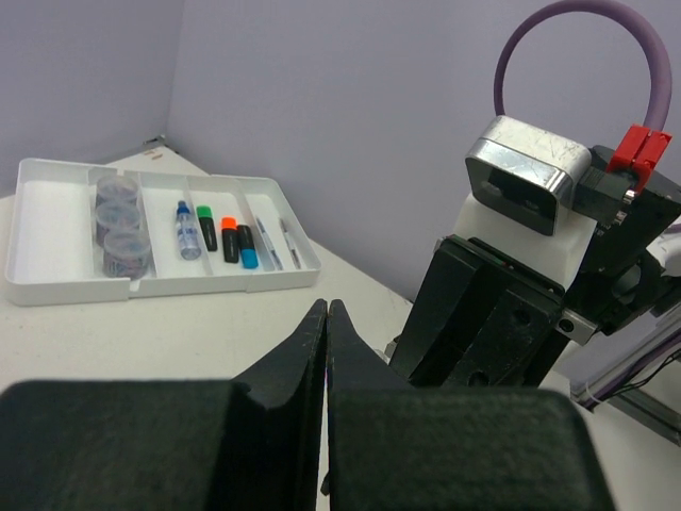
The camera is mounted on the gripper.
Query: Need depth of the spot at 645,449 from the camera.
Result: Roughly 751 mm.
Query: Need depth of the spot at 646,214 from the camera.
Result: Roughly 207 mm.
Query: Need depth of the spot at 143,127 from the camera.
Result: Roughly 858 mm.
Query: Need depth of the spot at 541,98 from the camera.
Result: Roughly 610 mm.
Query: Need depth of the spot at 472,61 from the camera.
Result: Roughly 625 mm.
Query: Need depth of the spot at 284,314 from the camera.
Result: Roughly 669 mm.
